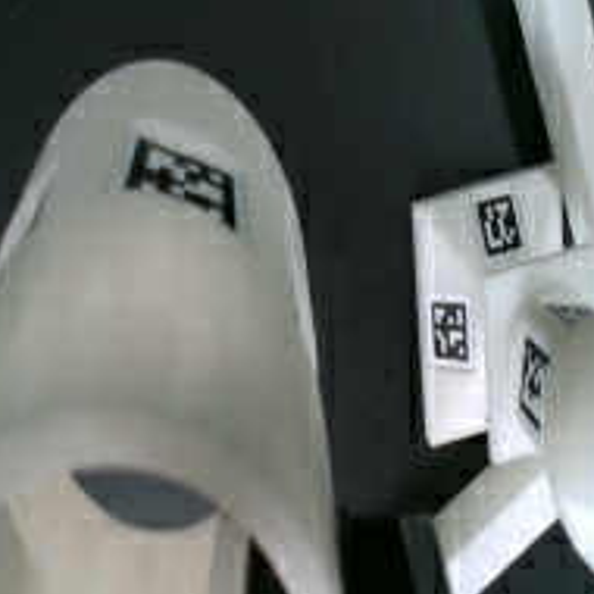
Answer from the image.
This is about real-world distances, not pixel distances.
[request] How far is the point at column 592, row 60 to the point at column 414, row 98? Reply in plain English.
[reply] The estimated distance from the point at column 414, row 98 to the point at column 592, row 60 is 0.091 m.
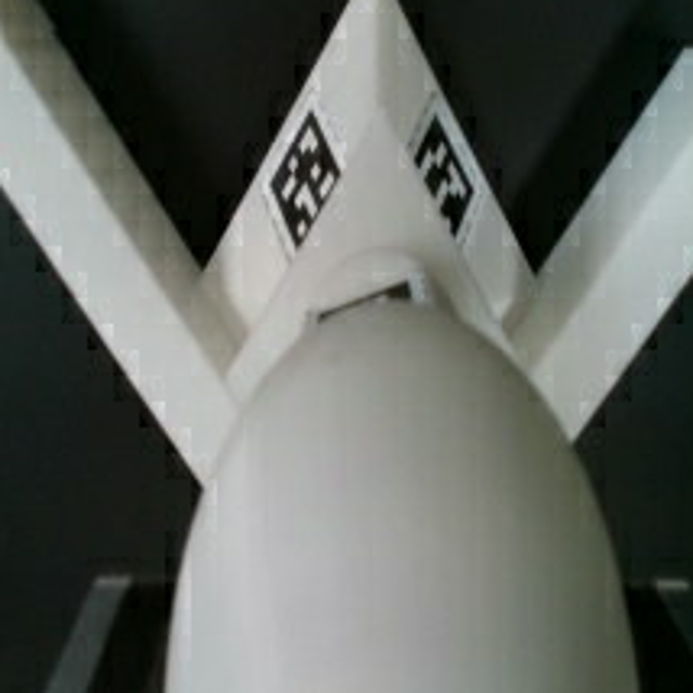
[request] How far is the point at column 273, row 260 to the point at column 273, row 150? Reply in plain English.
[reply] The estimated distance from the point at column 273, row 150 to the point at column 273, row 260 is 0.021 m.
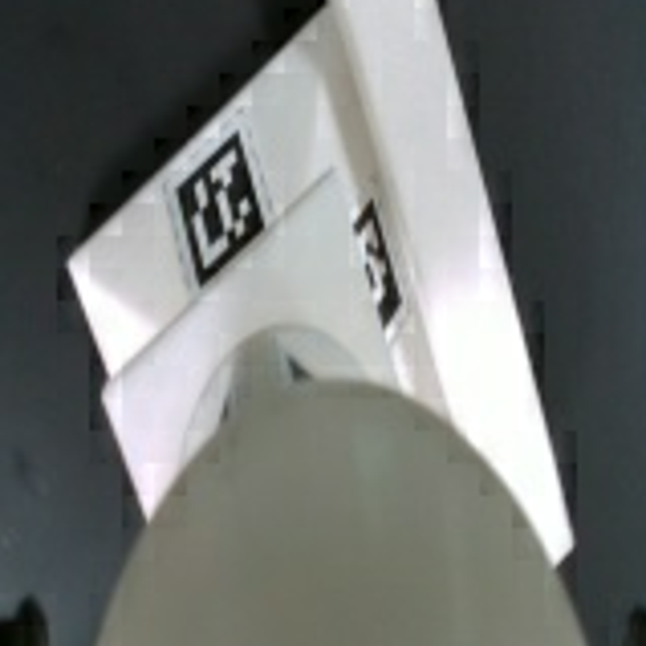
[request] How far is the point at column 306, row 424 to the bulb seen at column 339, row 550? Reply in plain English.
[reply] The estimated distance from the bulb seen at column 339, row 550 to the point at column 306, row 424 is 0.009 m.
